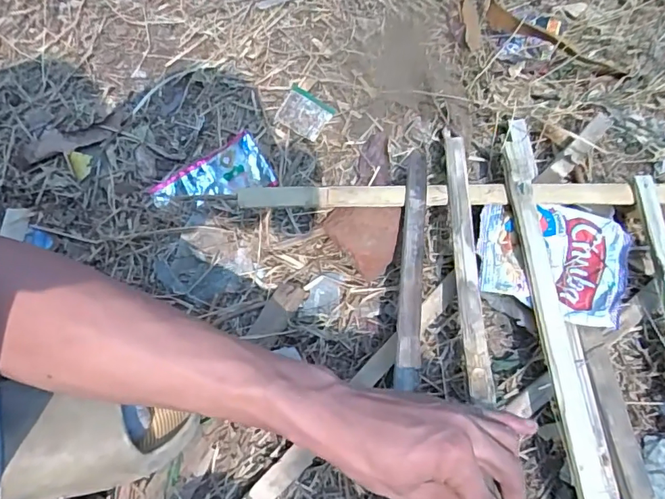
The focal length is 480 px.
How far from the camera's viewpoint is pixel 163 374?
290mm

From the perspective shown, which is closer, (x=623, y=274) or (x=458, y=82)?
(x=623, y=274)

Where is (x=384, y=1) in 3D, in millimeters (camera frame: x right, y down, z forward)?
(67, -319, 614)

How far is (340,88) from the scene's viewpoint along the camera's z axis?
0.567 m

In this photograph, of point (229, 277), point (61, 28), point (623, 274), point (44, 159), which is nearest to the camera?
point (623, 274)

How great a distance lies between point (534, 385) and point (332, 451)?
8.17 inches

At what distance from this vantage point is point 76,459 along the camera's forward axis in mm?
366

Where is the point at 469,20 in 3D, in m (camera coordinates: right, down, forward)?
(0.171, -0.286, 0.598)

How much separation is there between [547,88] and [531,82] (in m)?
0.020

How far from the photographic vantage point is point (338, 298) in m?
0.472

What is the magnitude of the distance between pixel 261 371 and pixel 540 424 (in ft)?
0.818

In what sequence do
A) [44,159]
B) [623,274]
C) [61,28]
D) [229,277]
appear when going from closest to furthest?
[623,274]
[229,277]
[44,159]
[61,28]

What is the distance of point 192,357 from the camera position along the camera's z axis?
29.4cm

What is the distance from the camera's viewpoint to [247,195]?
47.3 centimetres

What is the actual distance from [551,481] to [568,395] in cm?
7.4

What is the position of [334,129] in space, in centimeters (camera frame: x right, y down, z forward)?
(0.3, -13.8, 55.1)

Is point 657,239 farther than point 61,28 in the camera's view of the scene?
No

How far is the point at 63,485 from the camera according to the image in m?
0.371

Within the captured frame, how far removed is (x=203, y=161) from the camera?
53.8cm

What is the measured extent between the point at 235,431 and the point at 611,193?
16.48 inches

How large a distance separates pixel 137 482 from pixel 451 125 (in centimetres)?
45.3

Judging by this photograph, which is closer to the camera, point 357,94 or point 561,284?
point 561,284

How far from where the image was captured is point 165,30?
0.607 meters
